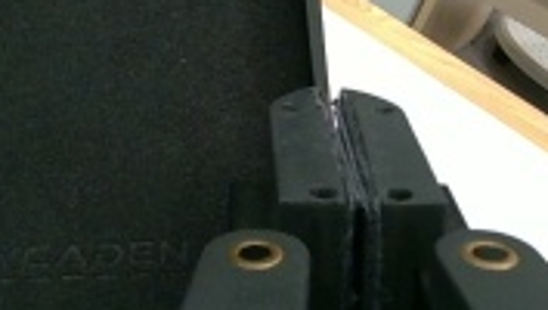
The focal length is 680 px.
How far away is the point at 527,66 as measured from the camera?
6.181ft

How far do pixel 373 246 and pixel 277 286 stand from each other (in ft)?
0.06

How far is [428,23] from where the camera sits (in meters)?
1.58

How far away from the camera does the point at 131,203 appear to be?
124mm

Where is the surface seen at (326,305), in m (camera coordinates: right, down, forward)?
(0.006, 0.017, 0.080)

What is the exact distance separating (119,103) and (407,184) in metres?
0.07

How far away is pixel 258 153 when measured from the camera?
0.13 m

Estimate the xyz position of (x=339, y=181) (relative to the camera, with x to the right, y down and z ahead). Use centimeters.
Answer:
(0.8, 0.3, 8.3)

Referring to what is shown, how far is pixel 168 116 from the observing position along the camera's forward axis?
0.14 metres

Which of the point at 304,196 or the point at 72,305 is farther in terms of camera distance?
the point at 72,305

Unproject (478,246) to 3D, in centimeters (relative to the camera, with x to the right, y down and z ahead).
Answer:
(2.2, 1.0, 7.3)

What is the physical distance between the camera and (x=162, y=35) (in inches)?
5.82

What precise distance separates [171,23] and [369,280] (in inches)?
3.50

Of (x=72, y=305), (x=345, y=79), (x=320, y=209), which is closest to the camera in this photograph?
(x=320, y=209)

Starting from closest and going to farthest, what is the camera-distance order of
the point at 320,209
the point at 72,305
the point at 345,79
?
the point at 320,209, the point at 72,305, the point at 345,79

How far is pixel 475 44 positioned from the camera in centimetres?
202.9

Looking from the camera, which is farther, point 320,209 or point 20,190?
point 20,190

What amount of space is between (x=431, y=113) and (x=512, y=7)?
3.744ft

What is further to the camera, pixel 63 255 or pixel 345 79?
pixel 345 79

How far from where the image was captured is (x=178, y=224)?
0.12 metres

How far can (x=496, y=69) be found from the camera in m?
1.96

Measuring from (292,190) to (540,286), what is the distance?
0.03m

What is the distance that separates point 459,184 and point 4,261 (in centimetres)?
29.9
